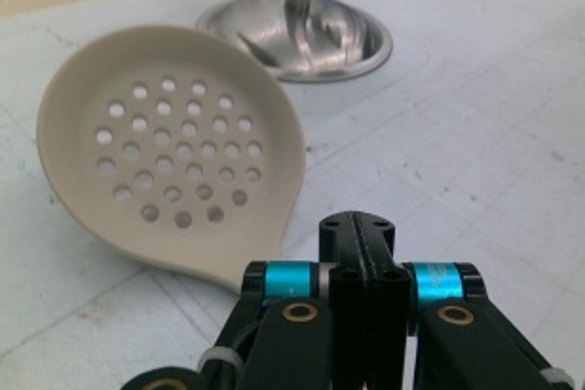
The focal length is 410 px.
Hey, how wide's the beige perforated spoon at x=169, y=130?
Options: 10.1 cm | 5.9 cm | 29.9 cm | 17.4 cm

10.1 cm

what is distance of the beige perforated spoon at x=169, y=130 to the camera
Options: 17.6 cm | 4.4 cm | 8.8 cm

17.6 cm

